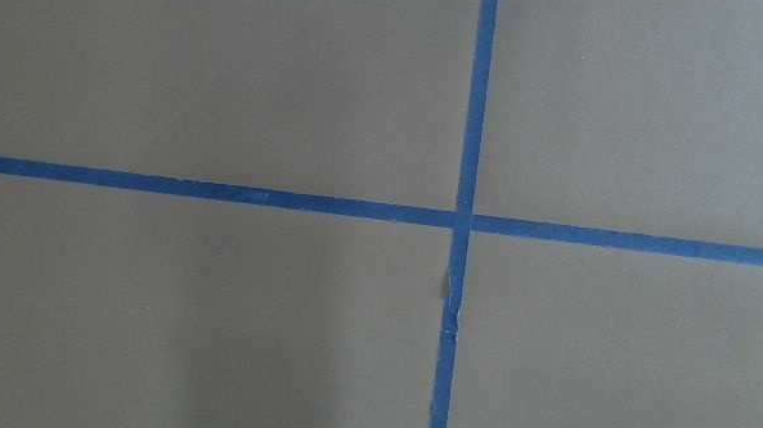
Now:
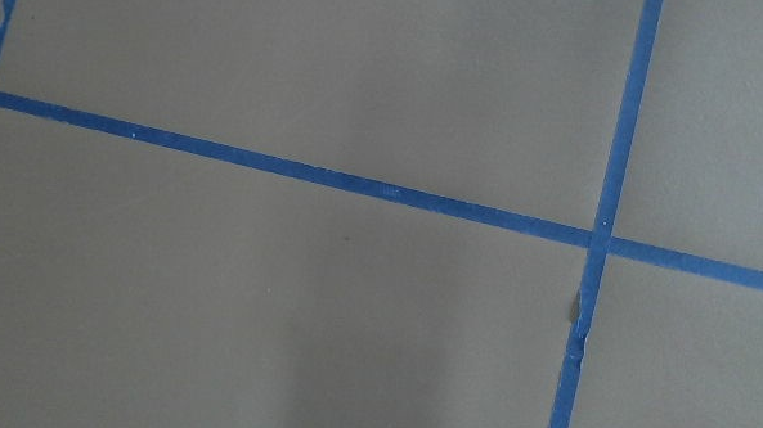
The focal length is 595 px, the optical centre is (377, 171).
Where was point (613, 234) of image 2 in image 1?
[473, 212]
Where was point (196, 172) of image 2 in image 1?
[57, 199]
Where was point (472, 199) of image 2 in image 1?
[340, 194]
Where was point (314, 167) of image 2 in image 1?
[180, 180]
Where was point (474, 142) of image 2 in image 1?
[335, 138]
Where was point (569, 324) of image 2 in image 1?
[442, 301]
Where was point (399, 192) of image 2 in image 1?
[268, 195]
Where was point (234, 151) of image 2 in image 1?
[95, 172]
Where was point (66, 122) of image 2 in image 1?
out of view
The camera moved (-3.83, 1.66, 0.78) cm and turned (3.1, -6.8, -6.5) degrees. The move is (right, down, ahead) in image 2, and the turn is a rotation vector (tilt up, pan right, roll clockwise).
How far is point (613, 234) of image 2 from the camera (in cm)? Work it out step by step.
Same point in image 1: (473, 212)
Lens distortion: small
Without the rotation = (473, 212) rotated by (-3.1, 6.8, 6.5) degrees = (541, 261)
Shift in x = 541 - 613 = -72 px
Pixels from centre = 541 - 377 = 164 px
Depth = (focal length · move right - pixels from centre · move ahead) / shift = (595 · (-3.83) - 164 · 0.78) / (-72) = (-2278.85 - 127.92) / (-72) = -2406.77 / (-72) = 33.4 cm
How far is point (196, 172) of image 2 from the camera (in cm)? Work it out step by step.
Same point in image 1: (57, 199)
Lens distortion: small
Without the rotation = (57, 199) rotated by (-3.1, 6.8, 6.5) degrees = (139, 198)
Shift in x = 139 - 196 = -57 px
Pixels from centre = 139 - 377 = -238 px
Depth = (focal length · move right - pixels from centre · move ahead) / shift = (595 · (-3.83) - (-238) · 0.78) / (-57) = (-2278.85 - (-185.64)) / (-57) = -2093.21 / (-57) = 36.7 cm
